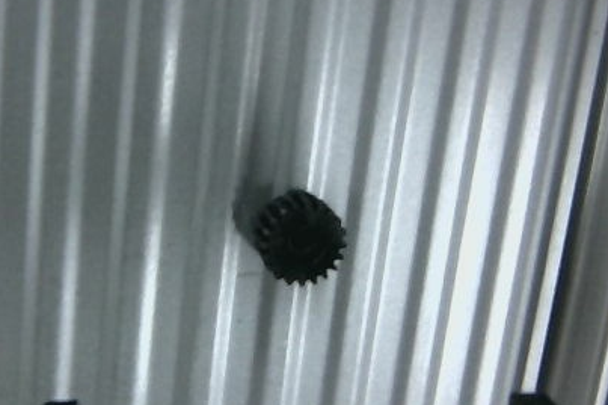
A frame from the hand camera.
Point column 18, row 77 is 0.000 m above the work surface.
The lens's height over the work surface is 0.172 m.
